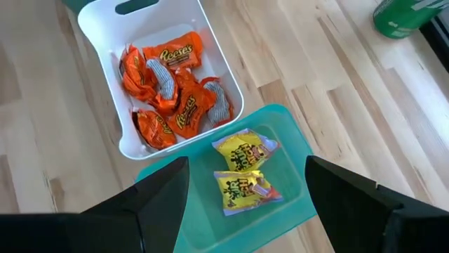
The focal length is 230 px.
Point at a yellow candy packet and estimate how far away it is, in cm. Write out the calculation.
Pixel: (247, 148)
Endpoints: (226, 160), (268, 139)
Size in pixels = √((268 - 226)² + (160 - 139)²) = 47 px
Physical size ≈ 6.0 cm
Depth = focal length × physical size / size in pixels = 230 × 6.0 / 47 = 29.4 cm
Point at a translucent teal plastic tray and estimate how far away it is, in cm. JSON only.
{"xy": [212, 232], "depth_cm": 29.0}
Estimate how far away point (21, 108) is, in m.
0.32
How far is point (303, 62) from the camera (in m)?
0.34
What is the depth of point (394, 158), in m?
0.31
